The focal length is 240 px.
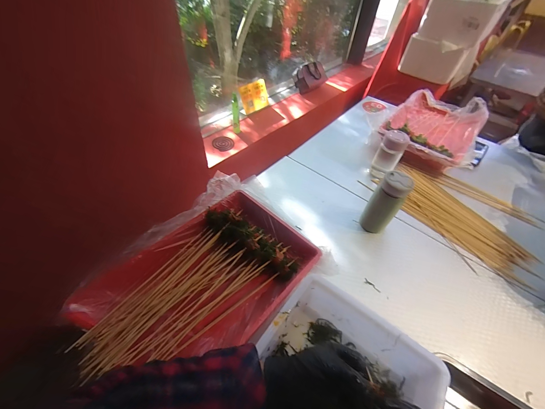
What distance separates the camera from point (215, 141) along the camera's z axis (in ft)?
3.92

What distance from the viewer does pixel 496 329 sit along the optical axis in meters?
0.47

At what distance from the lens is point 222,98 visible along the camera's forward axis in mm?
2466

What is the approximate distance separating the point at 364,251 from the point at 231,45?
234.1 centimetres

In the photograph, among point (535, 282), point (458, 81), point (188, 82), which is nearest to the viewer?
point (535, 282)

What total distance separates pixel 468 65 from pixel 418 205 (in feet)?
4.53

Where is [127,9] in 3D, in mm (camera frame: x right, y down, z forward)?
(-296, -398, 486)

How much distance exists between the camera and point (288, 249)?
1.704 feet

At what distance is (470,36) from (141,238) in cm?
165.9

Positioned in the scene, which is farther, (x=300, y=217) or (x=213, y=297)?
(x=300, y=217)

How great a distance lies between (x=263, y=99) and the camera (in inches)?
54.88

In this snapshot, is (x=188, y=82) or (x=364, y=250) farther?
(x=188, y=82)

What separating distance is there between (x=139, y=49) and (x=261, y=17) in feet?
7.59

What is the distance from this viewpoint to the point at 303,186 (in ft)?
2.30

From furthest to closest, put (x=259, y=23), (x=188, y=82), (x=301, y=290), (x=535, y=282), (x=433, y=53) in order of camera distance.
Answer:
(x=259, y=23) > (x=433, y=53) > (x=188, y=82) > (x=535, y=282) > (x=301, y=290)

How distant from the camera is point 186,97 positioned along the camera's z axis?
718mm

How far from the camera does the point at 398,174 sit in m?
0.51

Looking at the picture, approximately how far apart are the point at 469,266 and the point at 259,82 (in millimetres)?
1261

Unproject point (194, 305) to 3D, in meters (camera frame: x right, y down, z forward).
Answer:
(-0.142, 0.183, 0.433)

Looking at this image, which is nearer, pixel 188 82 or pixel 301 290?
pixel 301 290

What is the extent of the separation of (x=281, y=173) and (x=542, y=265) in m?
0.67

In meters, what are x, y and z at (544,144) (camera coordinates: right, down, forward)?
(0.967, -0.212, 0.847)

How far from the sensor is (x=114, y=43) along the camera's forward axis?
471 mm
